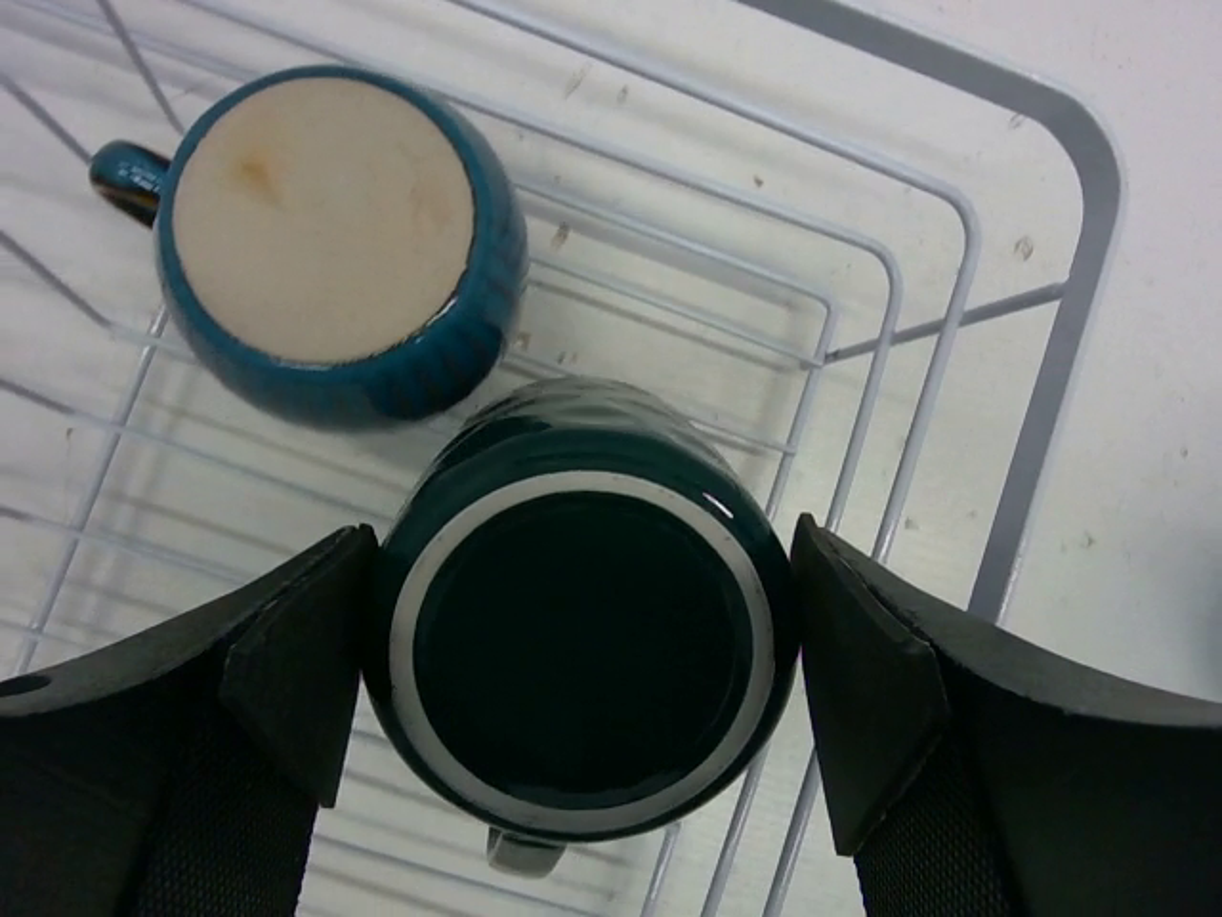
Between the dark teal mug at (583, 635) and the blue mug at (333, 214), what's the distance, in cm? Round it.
About 10 centimeters
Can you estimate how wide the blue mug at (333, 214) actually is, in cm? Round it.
About 7 centimeters
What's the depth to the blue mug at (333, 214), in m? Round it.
About 0.15 meters
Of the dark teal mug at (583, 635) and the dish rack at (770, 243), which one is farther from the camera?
The dish rack
